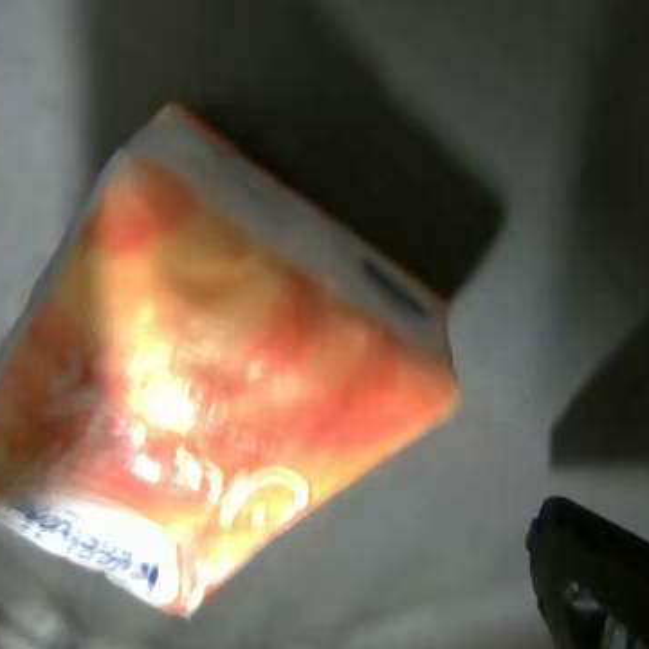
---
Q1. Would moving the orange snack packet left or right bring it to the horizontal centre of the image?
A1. right

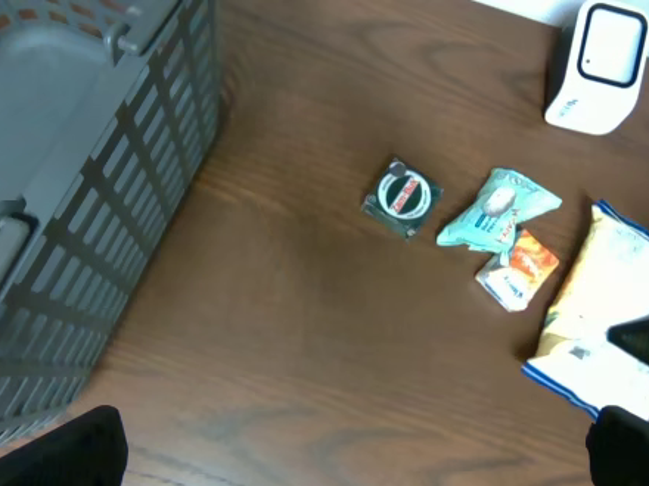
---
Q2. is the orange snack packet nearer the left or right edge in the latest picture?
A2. right

